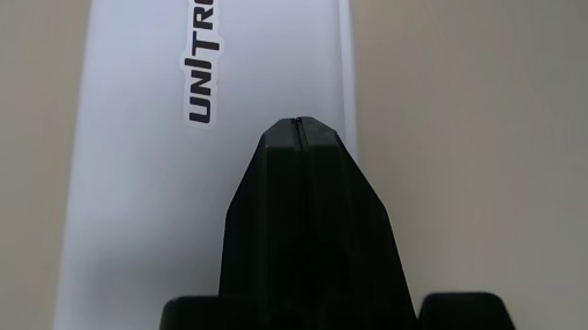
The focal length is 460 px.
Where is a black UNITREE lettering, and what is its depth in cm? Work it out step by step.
Pixel: (199, 63)
Opposite edges: (187, 40), (222, 44)
Size in pixels = sqrt((222 - 187)^2 + (44 - 40)^2) = 35 px
Actual size: about 1.1 cm
Depth = focal length * actual size / size in pixels = 460 * 1.1 / 35 = 14.5 cm
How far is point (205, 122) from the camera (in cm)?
13.3
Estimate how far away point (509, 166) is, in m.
0.131
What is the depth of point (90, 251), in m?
0.127
